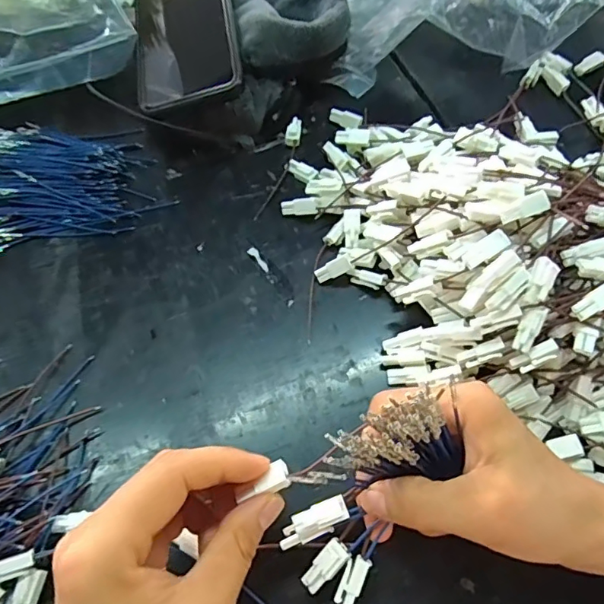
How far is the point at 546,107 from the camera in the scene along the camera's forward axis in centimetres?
40.4

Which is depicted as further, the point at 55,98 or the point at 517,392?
the point at 55,98

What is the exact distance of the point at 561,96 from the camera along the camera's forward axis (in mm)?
401

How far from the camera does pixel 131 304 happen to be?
0.336 m

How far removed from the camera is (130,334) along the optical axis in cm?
32.6

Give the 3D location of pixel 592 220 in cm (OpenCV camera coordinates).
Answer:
(15.7, -4.4, 28.1)

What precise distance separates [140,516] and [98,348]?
0.519 feet

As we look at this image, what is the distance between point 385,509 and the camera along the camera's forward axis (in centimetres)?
22.4

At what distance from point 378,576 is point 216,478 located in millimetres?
110

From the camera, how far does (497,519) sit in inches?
8.04

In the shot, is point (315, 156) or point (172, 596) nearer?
point (172, 596)

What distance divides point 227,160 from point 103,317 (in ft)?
0.485

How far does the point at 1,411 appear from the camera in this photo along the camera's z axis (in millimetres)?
304

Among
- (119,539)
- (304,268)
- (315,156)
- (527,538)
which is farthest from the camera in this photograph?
(315,156)

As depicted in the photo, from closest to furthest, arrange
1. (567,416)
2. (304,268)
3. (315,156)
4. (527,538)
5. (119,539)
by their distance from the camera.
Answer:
(119,539) < (527,538) < (567,416) < (304,268) < (315,156)

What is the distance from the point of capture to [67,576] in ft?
0.580

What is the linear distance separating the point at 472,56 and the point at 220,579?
410 millimetres

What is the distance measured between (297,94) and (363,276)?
0.163m

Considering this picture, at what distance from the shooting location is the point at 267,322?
0.326 meters

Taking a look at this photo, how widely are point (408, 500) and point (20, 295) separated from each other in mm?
275

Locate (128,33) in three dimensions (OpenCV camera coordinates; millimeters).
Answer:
(-130, -200, 388)

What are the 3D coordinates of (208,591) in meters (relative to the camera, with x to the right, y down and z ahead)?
(-0.035, 0.107, 0.193)
